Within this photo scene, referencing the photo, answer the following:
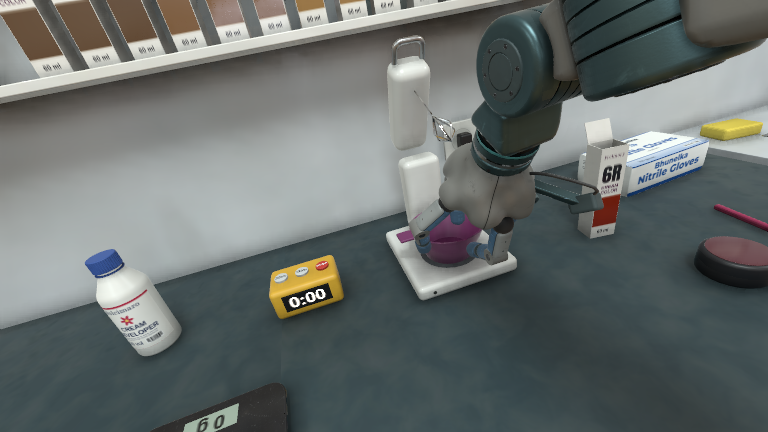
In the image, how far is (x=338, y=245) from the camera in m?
0.68

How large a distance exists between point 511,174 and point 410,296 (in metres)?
0.28

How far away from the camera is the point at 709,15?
123 millimetres

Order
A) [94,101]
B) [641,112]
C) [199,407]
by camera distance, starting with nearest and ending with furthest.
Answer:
[199,407] → [94,101] → [641,112]

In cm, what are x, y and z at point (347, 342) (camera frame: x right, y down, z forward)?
(-5.2, 17.9, 44.7)

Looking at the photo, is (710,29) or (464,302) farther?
(464,302)

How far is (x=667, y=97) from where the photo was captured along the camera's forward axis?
835mm

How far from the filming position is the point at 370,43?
0.60 metres

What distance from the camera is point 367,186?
71.8cm

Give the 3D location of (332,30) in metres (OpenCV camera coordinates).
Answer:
(-0.078, -0.282, 0.481)

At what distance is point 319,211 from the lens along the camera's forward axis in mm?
713

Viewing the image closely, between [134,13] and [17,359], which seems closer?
[134,13]

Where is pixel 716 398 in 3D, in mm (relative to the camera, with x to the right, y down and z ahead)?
(320, 176, 305)

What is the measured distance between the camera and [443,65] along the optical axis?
0.65m

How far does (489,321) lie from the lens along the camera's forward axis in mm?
434

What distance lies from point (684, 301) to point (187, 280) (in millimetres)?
845

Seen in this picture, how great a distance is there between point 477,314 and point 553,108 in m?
0.30

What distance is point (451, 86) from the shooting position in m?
0.67

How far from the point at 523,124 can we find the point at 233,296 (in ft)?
1.85

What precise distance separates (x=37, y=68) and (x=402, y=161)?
52.9cm

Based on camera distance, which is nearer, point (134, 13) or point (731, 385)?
point (731, 385)

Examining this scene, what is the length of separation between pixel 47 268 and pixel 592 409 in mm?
918

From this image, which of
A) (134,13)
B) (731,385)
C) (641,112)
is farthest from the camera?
(641,112)
